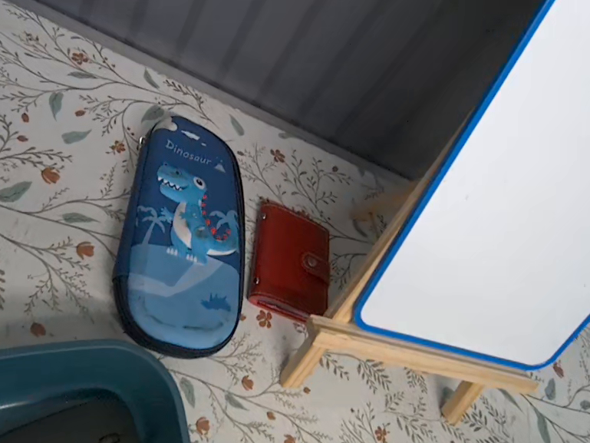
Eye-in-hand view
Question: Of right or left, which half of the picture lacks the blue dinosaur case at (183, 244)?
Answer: right

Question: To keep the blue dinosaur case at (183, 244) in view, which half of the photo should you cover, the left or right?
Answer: right

